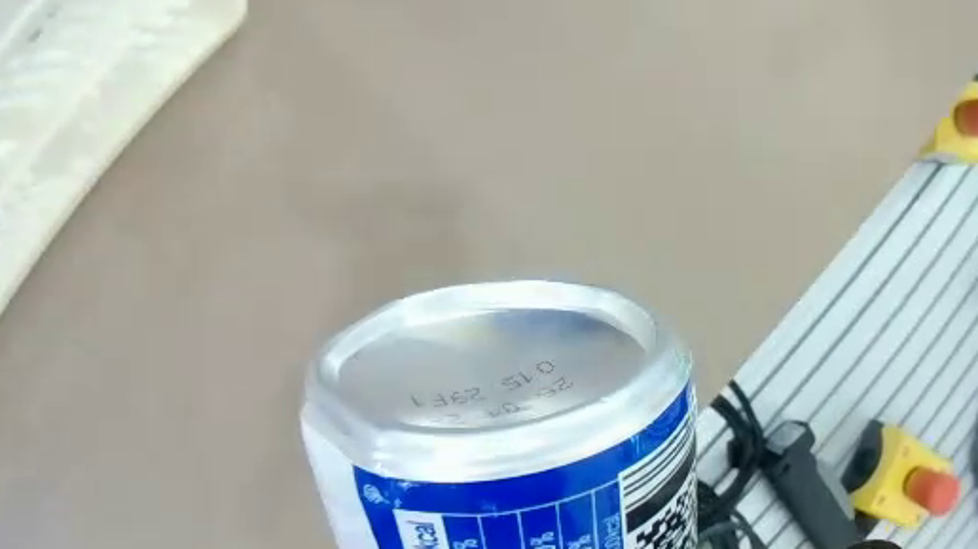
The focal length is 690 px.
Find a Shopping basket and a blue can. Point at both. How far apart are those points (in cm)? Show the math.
Shopping basket: pixel (63, 103), depth ≈ 20.4 cm
Blue can: pixel (520, 521), depth ≈ 8.1 cm
Difference across the image ≈ 21.9 cm
Depth difference = 20.4 − 8.1 = 12.3 cm
Straight-line distance = √(difference across the image² + depth difference²) = √(21.9² + 12.3²) = 25.1 cm
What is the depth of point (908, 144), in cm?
40.9
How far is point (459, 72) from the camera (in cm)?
33.4
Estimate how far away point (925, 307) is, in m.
0.59
